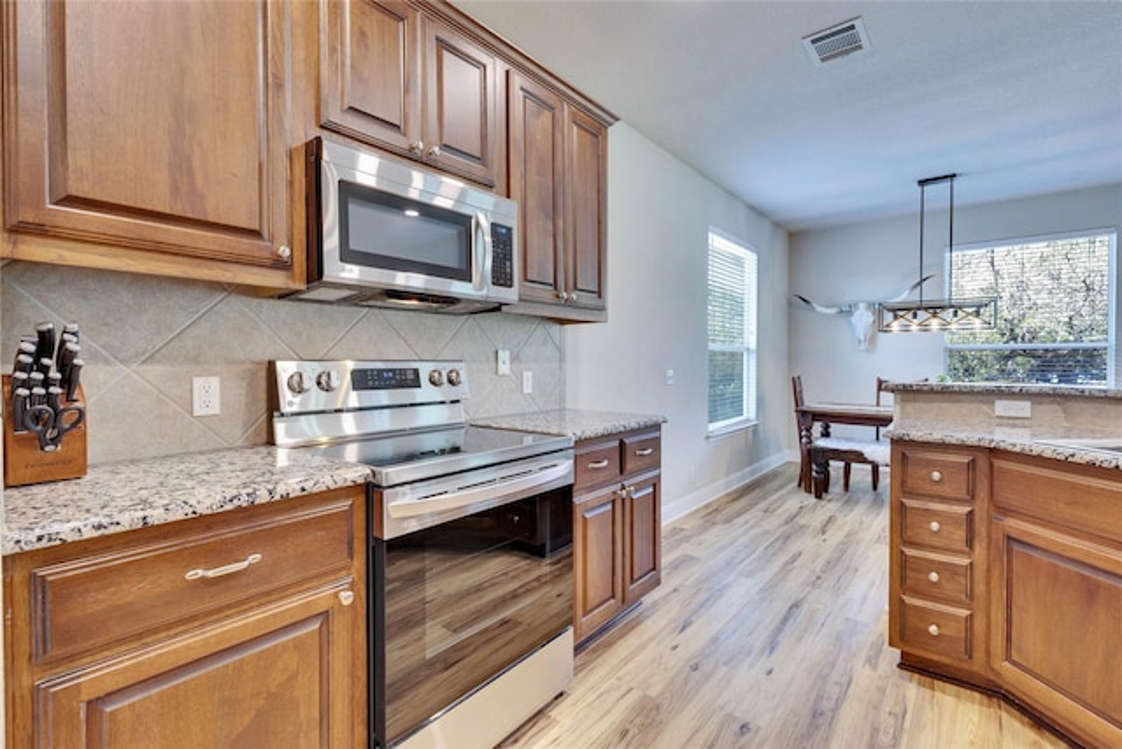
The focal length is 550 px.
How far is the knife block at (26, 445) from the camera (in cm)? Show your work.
Edges: (10, 374), (10, 487)
Physical span ≈ 23.8 cm
Span in the image = 487 - 374 = 113 px
Distance from the camera = focal length · physical span / span in the image = 550 · 23.8 / 113 = 115.8 cm
